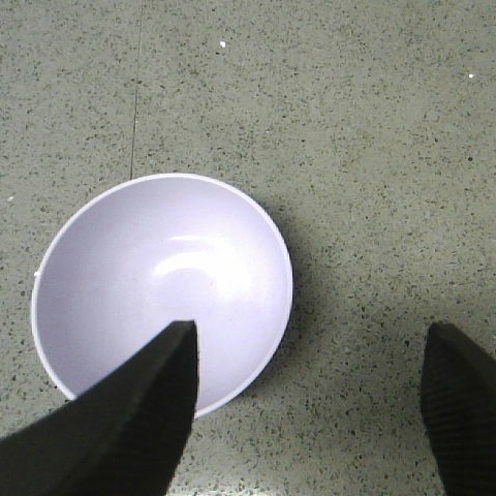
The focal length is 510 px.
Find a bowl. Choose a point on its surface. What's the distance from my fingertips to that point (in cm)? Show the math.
Where the fingertips would meet: at (314, 359), depth ≈ 12.0 cm
Bowl: at (160, 275), depth ≈ 31.4 cm
Forward = object depth − fingertip depth = 31.4 − 12.0 = 19.4 cm
Right of the fingertips ≈ -9.4 cm
Down from the fingertips ≈ -0.3 cm
Distance = √(forward² + right² + down²) = √(19.4² + (-9.4)² + (-0.3)²) = 21.6 cm
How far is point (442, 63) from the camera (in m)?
0.394
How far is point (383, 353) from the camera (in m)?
0.311
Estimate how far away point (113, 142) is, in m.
0.366
